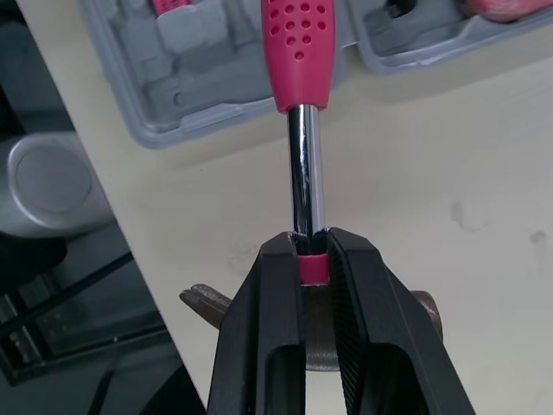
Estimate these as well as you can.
the spot at x=361, y=75 z-depth:
19.0 centimetres
the spot at x=38, y=202 depth estimate:
27.6 centimetres
camera depth of the spot at x=377, y=311:
6.2 centimetres
deeper object, the spot at x=530, y=267 vs the spot at x=340, y=363:
the spot at x=530, y=267
distance from camera to the spot at x=135, y=59:
18.4 centimetres
